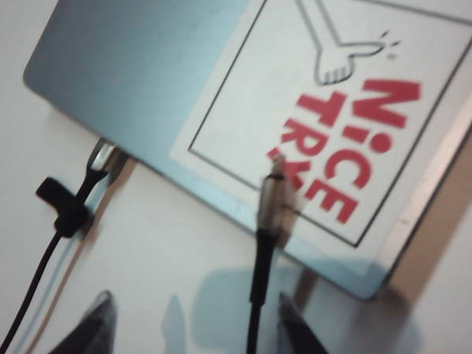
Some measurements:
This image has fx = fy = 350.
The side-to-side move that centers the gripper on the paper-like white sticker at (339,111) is 0.047 meters to the right.
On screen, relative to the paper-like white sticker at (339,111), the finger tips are lower.
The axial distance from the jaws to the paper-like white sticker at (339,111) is 0.052 meters.
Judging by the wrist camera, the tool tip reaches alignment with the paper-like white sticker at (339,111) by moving up.
